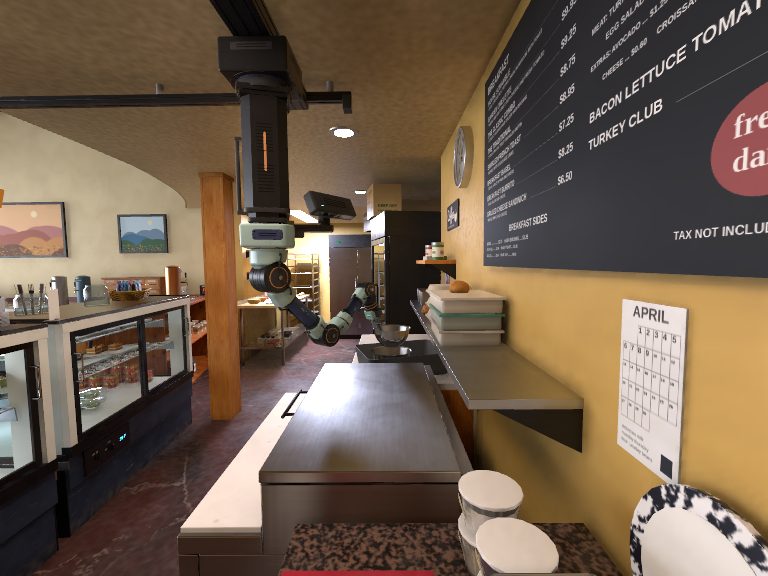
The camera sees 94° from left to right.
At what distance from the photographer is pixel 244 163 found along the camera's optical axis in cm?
122.4

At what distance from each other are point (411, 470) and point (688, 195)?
736 millimetres

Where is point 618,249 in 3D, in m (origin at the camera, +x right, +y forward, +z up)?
(0.425, 0.652, 0.070)

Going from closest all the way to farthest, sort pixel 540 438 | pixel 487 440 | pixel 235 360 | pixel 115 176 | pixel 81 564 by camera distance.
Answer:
pixel 540 438 → pixel 487 440 → pixel 81 564 → pixel 235 360 → pixel 115 176

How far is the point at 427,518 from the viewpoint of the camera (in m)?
0.832

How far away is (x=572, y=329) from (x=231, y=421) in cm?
343.2

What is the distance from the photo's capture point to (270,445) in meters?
1.228

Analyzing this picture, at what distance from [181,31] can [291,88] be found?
45.9 centimetres

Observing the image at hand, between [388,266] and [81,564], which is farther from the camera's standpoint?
[388,266]

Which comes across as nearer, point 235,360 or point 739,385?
point 739,385

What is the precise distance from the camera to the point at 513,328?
126.1 centimetres

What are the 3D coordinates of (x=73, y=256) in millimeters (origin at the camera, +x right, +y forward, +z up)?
(-4763, 5518, 483)

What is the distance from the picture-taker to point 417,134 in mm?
2380

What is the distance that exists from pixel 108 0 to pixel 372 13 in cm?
84.1

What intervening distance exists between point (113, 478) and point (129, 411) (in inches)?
16.38

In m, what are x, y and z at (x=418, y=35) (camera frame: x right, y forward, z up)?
(0.128, 1.338, 0.939)

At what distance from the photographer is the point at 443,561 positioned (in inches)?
27.48

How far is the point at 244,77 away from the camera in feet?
3.879

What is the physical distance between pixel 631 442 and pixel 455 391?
1131mm

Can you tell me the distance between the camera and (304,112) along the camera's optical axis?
6.605ft

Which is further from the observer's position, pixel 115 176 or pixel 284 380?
pixel 115 176

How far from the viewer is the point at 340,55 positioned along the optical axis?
4.798 ft

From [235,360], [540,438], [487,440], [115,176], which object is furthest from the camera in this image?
[115,176]
